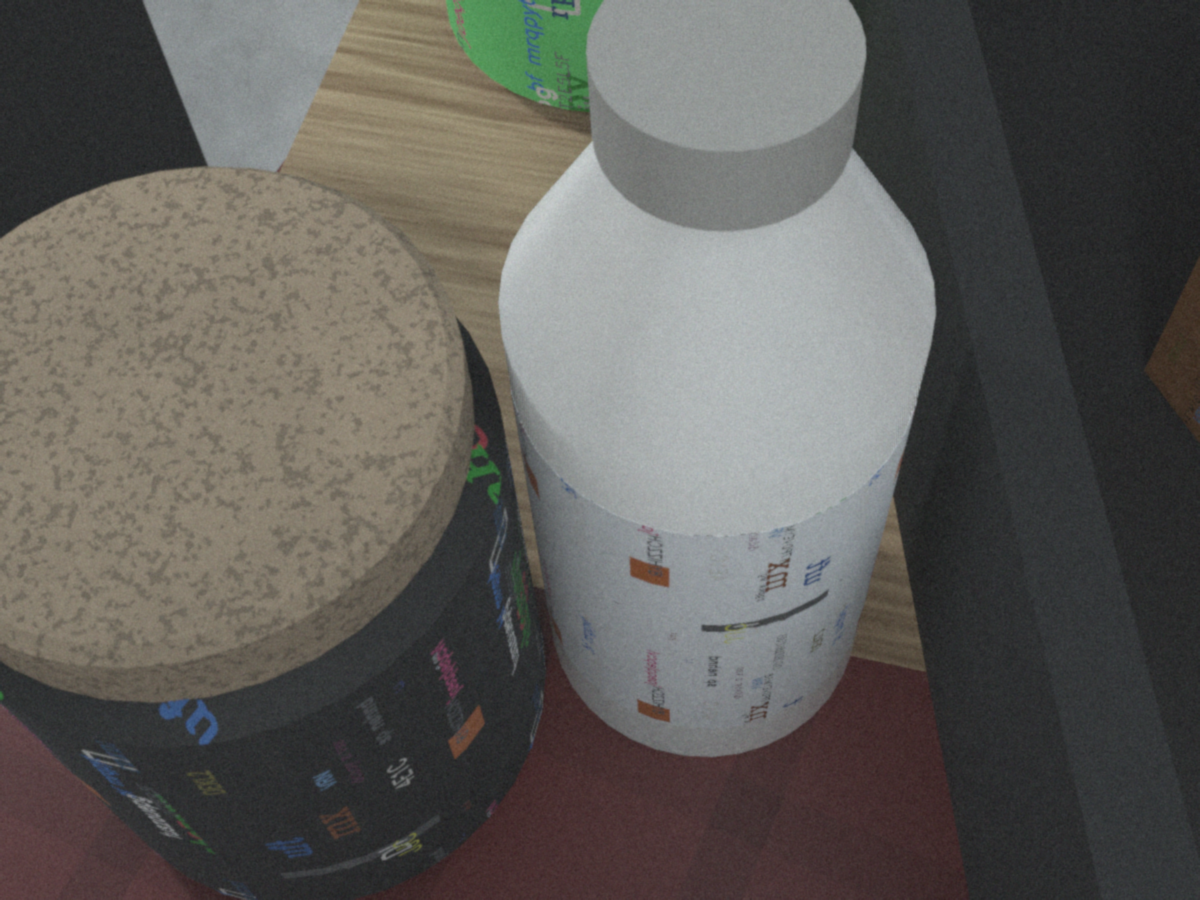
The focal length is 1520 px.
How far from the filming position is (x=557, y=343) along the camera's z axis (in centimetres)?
18.9

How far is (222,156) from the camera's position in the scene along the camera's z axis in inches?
55.07

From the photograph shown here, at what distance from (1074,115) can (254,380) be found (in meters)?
0.224

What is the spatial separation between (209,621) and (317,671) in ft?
0.062

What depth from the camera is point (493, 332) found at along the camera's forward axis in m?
0.324

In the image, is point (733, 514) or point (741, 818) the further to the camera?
point (741, 818)

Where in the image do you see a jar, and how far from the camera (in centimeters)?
(259, 533), 18.2 centimeters

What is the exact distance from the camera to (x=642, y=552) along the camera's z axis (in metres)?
0.208

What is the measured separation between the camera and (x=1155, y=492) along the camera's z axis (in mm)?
295

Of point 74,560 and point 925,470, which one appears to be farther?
point 925,470

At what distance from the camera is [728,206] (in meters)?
0.164

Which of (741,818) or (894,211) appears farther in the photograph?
(741,818)

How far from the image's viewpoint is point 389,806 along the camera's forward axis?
0.229 metres

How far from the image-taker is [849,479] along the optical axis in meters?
0.198

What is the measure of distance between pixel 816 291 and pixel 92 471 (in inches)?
3.57

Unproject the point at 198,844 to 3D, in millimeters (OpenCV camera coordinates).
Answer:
(-61, 59, 230)

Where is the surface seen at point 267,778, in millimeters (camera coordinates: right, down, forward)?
(-44, 44, 203)

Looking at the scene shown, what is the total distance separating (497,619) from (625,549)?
2.4 cm
